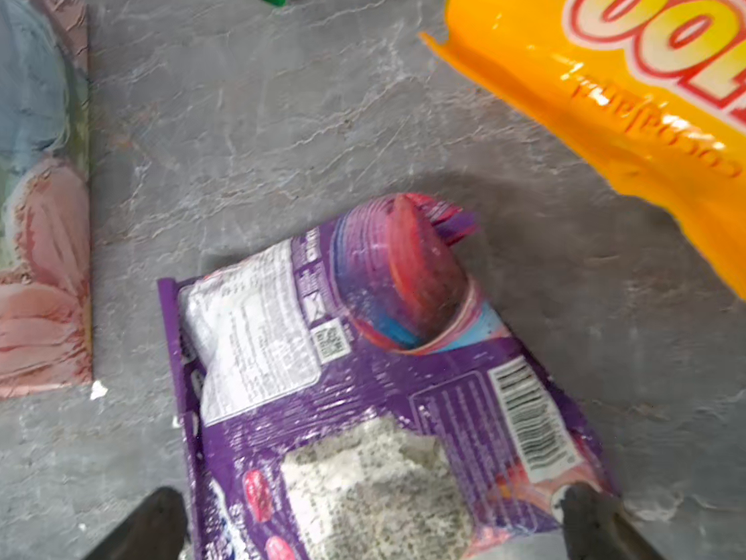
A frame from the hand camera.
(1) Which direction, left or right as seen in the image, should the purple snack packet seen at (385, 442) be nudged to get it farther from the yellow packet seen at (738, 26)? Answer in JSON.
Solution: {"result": "left"}
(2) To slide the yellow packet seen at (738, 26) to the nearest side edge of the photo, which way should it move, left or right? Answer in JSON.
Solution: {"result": "right"}
